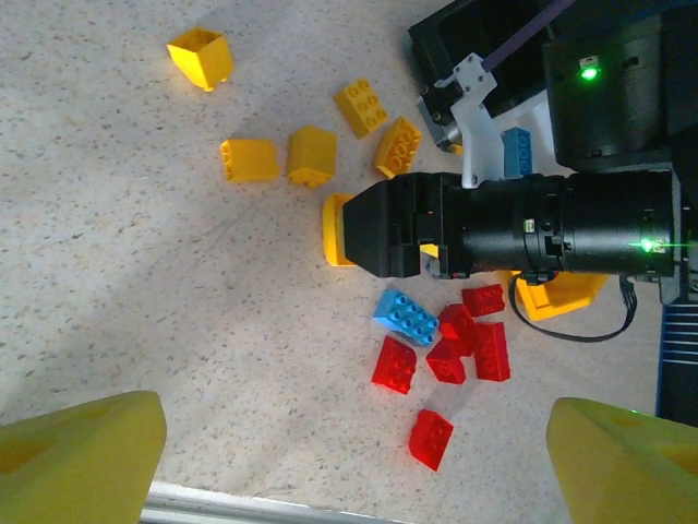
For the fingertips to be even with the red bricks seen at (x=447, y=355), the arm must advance 0.27 m.
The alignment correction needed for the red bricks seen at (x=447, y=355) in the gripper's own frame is 0.09 m right and 0.21 m down.
